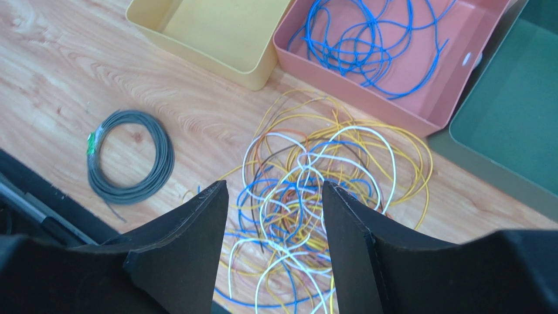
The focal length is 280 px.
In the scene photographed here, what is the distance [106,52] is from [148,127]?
0.142 metres

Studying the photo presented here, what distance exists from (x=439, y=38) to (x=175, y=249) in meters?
0.387

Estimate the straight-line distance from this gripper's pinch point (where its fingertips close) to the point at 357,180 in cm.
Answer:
19.1

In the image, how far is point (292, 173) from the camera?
1.108 feet

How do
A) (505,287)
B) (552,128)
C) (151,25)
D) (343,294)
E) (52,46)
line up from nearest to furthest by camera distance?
(505,287) < (343,294) < (552,128) < (151,25) < (52,46)

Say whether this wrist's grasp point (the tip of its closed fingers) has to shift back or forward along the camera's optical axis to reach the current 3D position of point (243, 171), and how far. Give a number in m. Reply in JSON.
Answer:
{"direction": "forward", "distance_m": 0.192}

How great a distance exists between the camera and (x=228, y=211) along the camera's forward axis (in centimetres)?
34.3

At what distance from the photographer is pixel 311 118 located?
0.347 metres

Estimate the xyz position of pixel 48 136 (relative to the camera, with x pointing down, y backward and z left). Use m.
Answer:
(-0.027, -0.391, 0.319)

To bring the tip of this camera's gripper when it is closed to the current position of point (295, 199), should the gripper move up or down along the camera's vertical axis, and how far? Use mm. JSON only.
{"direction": "down", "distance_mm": 33}

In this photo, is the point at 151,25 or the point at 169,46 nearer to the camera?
the point at 169,46

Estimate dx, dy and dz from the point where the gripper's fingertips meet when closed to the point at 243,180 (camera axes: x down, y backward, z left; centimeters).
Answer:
(1.2, -19.1, 3.8)

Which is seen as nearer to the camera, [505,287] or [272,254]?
[505,287]

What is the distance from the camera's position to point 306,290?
0.318 meters

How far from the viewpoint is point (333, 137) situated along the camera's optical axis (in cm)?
30.9

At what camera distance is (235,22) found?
37.8 cm

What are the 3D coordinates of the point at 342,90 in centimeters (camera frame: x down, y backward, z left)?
(-7.3, -31.6, -7.5)

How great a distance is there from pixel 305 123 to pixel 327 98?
1.58 inches

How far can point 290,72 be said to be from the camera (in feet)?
1.139

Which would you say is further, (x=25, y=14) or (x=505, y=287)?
(x=25, y=14)

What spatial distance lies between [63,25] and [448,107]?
1.736 feet

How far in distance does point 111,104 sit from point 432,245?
42.6 cm

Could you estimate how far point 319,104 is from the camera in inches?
13.69

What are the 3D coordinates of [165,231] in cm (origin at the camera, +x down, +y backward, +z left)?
(2.2, -8.1, 3.2)

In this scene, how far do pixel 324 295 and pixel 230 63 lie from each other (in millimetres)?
307

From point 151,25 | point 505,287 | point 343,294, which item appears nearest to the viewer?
point 505,287

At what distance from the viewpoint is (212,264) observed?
11.4 centimetres
